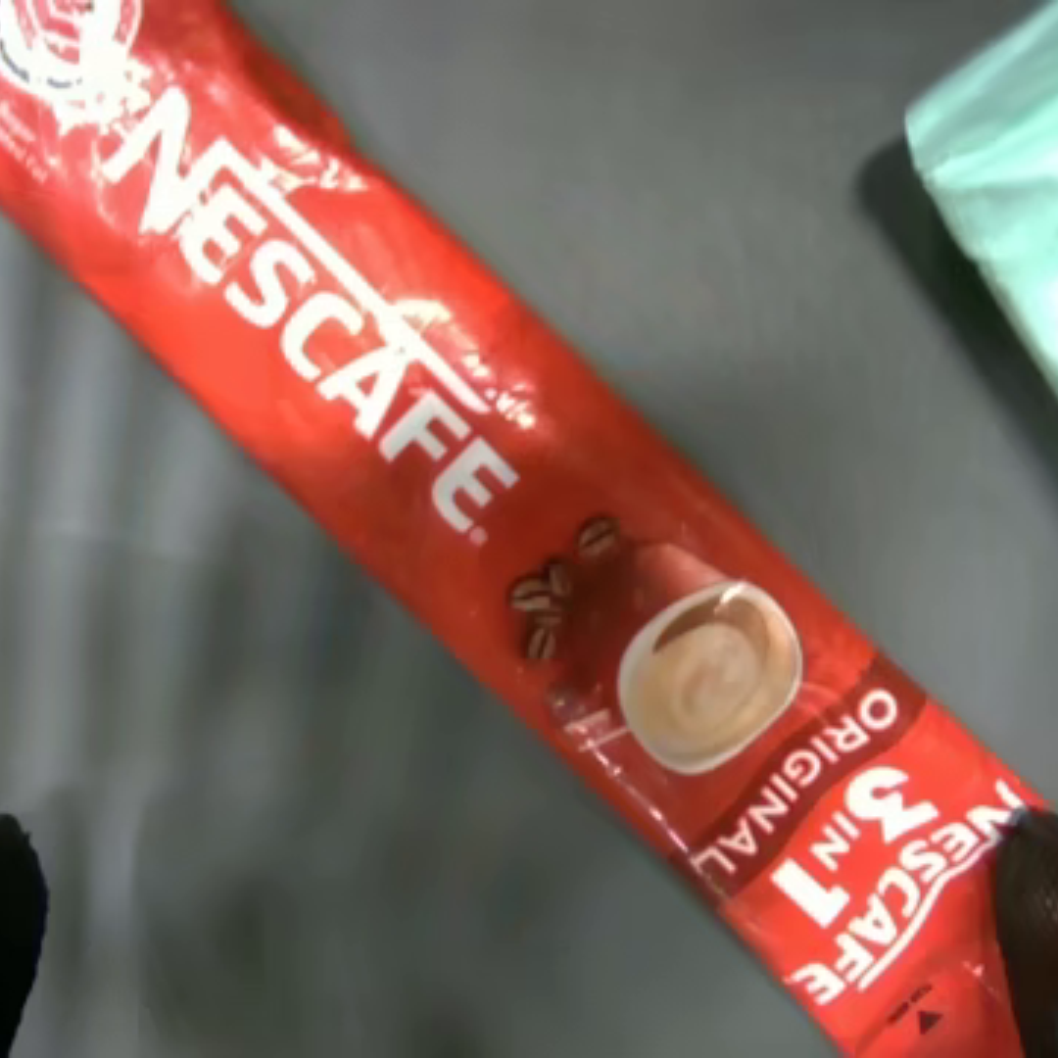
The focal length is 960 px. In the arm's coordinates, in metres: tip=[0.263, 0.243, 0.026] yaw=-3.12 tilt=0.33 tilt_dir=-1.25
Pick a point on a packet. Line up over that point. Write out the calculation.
Packet: at (119, 116)
Where the gripper would land: (528, 829)
Error right in the image ≈ -0.039 m
Error up in the image ≈ 0.073 m
Image right, in the arm's axes = (cos(yaw), sin(yaw)) = (cos(-3.12), sin(-3.12)) = (-1.000, -0.022)
Image up, in the arm's axes = (-sin(yaw), cos(yaw)) = (0.022, -1.000)
Move = error right × image right + error up × image up = -0.039 × (-1.000, -0.022) + 0.073 × (0.022, -1.000) = (0.041, -0.072) m
Target = tip + move = (0.263, 0.243) + (0.041, -0.072) = (0.304, 0.171) m
Distance to move = √(0.041² + (-0.072)²) = 0.083 m
Lined up already (within 0.02 m)? 0.083 ≥ 0.02, so no
